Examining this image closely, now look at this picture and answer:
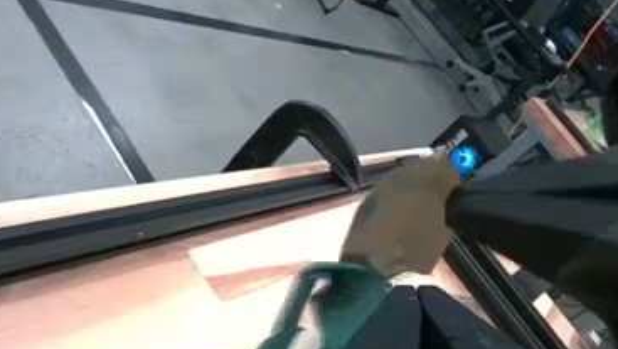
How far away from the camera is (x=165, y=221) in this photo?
0.355 meters

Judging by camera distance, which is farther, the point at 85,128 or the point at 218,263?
the point at 85,128

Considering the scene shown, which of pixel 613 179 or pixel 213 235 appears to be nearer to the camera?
pixel 613 179

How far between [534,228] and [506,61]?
406.7cm

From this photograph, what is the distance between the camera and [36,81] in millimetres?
1662

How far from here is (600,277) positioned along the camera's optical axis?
136mm

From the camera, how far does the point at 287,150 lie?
540 mm

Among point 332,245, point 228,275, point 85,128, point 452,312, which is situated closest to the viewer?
point 452,312

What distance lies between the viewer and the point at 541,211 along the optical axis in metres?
0.134

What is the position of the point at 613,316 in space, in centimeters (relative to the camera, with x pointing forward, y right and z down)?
(14.3, 8.6, 4.0)

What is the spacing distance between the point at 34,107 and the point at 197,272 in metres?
1.419

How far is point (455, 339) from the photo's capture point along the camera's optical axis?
7.5cm

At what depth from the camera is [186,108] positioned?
2.009 meters

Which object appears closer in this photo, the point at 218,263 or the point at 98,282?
the point at 98,282

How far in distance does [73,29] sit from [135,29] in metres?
0.281

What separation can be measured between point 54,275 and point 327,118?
0.923 feet

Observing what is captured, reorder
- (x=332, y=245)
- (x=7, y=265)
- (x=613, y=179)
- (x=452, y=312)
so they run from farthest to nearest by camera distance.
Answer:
(x=332, y=245) → (x=7, y=265) → (x=613, y=179) → (x=452, y=312)

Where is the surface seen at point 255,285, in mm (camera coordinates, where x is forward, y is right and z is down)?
(388, -37, 79)

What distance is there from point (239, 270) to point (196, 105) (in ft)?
5.709

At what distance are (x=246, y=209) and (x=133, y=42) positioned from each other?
1850 millimetres

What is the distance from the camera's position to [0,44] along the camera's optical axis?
1682 millimetres

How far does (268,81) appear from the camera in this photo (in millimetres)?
2539

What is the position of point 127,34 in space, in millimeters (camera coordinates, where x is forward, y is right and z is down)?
(2104, -651, -502)
